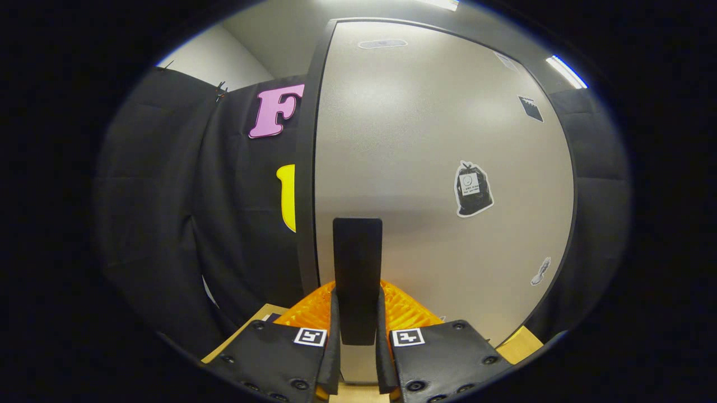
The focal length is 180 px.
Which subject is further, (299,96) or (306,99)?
(299,96)

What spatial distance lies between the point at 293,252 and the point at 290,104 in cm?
89.3

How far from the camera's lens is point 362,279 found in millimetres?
118

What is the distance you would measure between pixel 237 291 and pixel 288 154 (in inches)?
36.58

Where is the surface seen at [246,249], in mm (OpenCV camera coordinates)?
(-583, 251, 757)

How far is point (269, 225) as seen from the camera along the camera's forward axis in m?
0.767

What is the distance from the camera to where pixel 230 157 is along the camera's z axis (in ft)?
2.442

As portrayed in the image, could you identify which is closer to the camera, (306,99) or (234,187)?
(306,99)

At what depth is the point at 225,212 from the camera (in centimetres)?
73.3

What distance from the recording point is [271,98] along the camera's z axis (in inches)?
30.52

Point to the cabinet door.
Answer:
(437, 168)

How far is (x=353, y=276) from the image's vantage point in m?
0.119

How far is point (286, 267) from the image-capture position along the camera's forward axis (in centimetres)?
78.4

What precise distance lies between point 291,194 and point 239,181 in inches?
12.45

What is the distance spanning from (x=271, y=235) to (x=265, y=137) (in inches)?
22.57

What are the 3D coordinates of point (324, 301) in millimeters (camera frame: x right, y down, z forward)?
(-25, 74, 104)

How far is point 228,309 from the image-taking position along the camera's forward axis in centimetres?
72.9

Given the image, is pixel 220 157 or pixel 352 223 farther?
pixel 220 157
